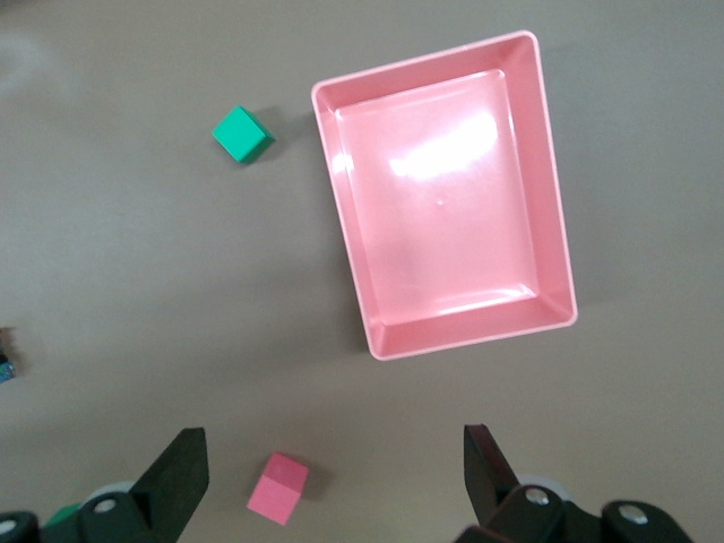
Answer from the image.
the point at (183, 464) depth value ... 5.1 inches.
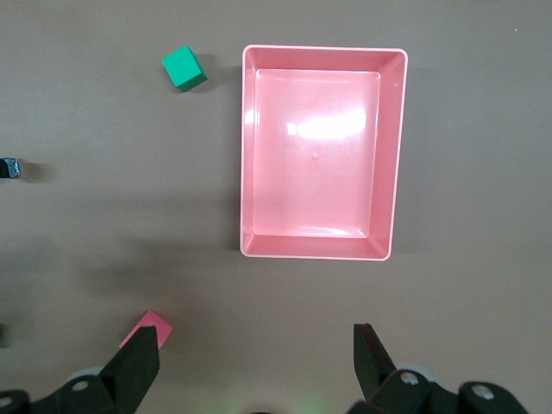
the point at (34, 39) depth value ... 22.9 inches.
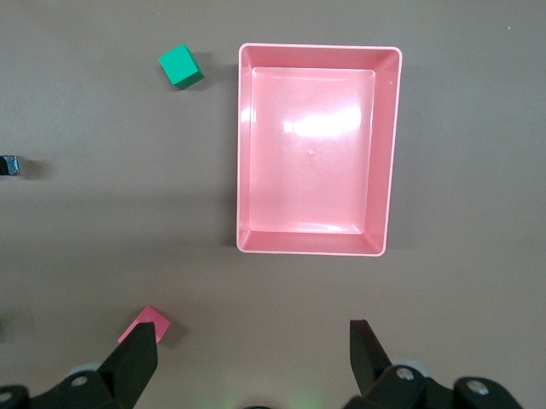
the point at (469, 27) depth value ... 22.1 inches.
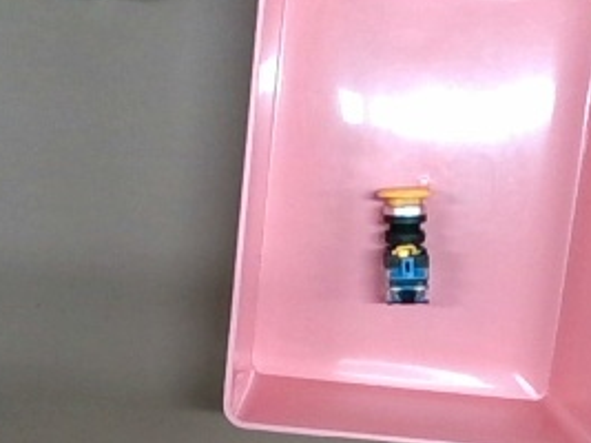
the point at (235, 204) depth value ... 24.4 inches.
